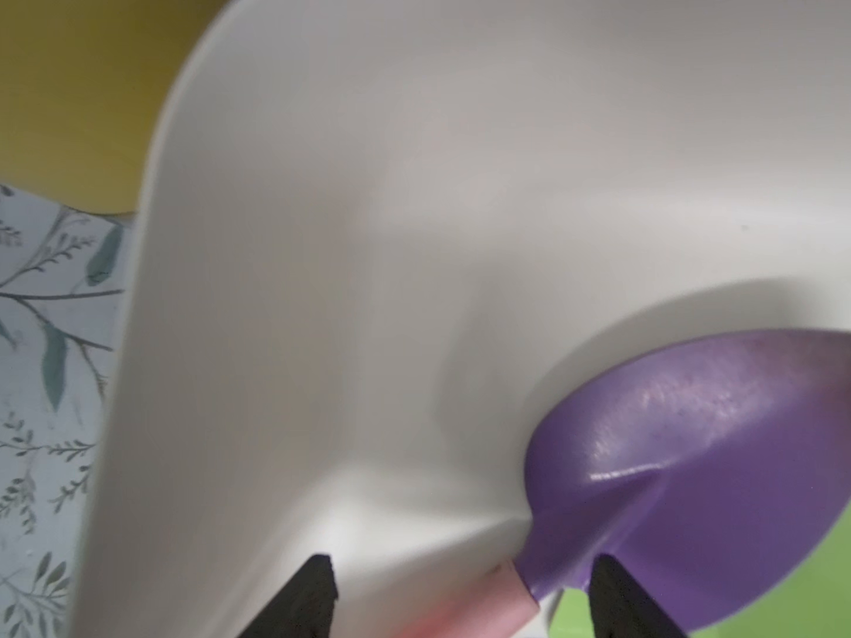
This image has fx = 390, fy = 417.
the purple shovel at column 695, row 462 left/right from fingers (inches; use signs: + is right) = 2.8
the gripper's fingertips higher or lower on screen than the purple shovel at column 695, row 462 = lower
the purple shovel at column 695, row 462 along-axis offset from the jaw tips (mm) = 29
